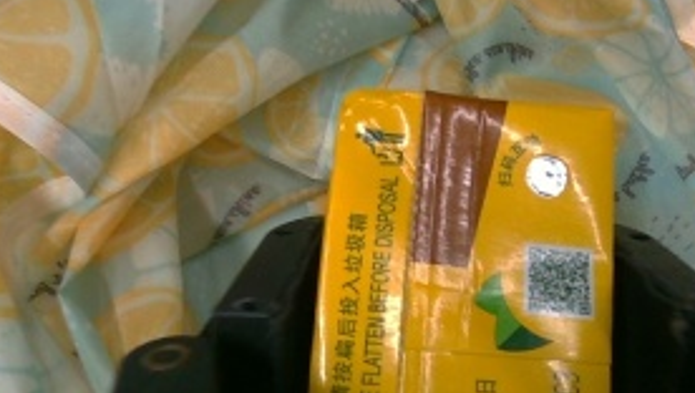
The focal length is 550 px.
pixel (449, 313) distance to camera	7.1 cm.
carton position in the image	(472, 331)
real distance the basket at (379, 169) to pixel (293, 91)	Can't see any basket.
